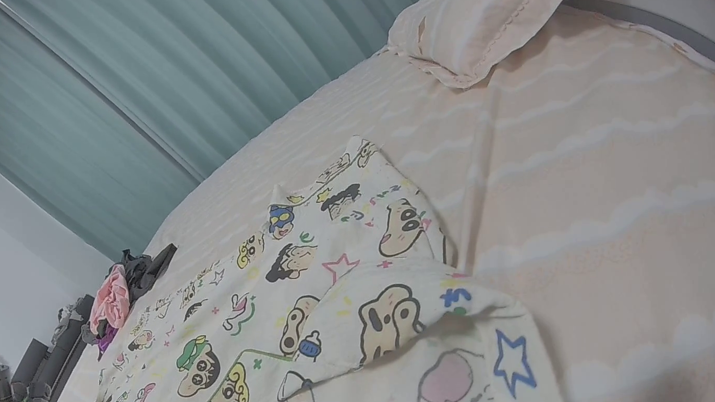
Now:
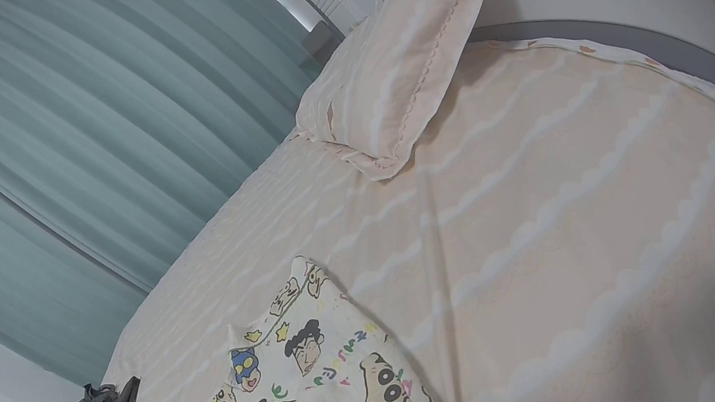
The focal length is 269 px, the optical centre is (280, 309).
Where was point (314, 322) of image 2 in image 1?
[356, 185]
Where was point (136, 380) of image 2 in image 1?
[173, 247]
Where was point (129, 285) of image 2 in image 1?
[185, 173]
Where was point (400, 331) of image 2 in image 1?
[433, 195]
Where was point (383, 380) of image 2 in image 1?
[405, 217]
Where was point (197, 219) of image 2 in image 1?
[265, 119]
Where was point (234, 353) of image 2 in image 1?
[274, 208]
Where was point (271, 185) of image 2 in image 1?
[348, 91]
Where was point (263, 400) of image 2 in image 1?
[289, 244]
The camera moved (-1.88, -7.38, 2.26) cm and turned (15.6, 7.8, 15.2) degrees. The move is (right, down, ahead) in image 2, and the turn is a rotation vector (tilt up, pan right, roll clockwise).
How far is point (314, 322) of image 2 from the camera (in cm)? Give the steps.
Same point in image 1: (356, 185)
Lens distortion: too large to triangulate
Depth ≈ 25.5 cm
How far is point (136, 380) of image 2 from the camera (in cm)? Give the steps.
Same point in image 1: (173, 247)
Lens distortion: too large to triangulate
Depth ≈ 64.5 cm
